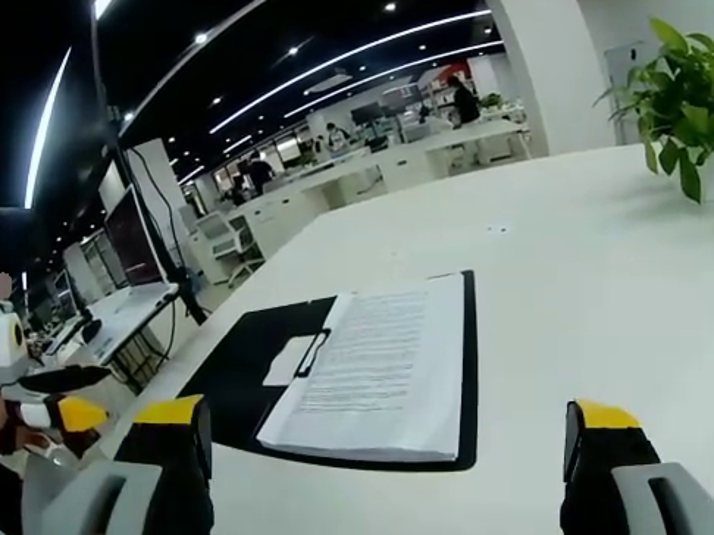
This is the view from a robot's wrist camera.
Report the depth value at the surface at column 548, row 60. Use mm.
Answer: 1812 mm
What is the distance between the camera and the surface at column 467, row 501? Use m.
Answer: 0.174 m
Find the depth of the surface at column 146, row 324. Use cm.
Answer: 53.9 cm
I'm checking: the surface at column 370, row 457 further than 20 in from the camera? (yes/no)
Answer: No
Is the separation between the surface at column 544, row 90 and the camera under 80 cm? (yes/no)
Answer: No
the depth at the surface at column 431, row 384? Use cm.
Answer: 28.8 cm
